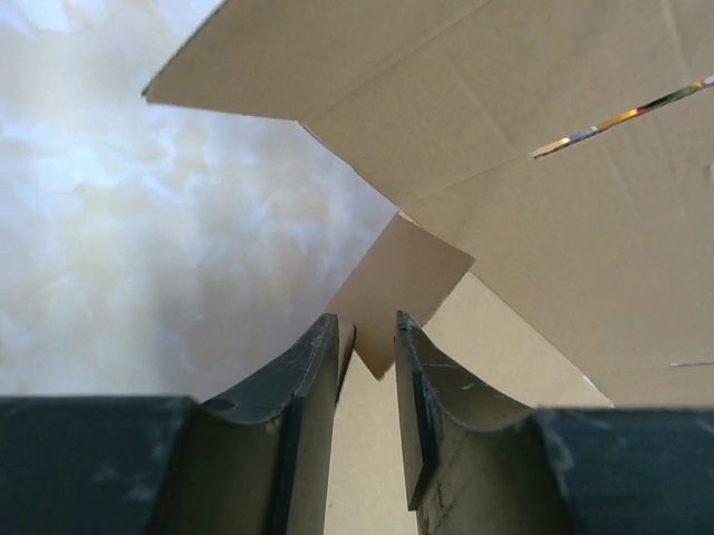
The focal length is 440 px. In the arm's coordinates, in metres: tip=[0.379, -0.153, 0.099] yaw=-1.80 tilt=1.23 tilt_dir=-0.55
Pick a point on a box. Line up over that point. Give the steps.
Box: at (553, 270)
Where the gripper would land: (253, 338)
Error right in the picture ≈ 0.144 m
Error up in the picture ≈ 0.041 m
Picture right, in the arm's axes = (cos(yaw), sin(yaw)) = (cos(-1.80), sin(-1.80)) = (-0.227, -0.974)
Picture up, in the arm's axes = (-sin(yaw), cos(yaw)) = (0.974, -0.227)
Move = error right × picture right + error up × picture up = 0.144 × (-0.227, -0.974) + 0.041 × (0.974, -0.227) = (0.007, -0.150) m
Goal = tip + move = (0.379, -0.153) + (0.007, -0.150) = (0.386, -0.303) m
Length of the move = √(0.007² + (-0.150)²) = 0.150 m
Lined up before the move (within 0.02 m)? 0.150 ≥ 0.02, so no
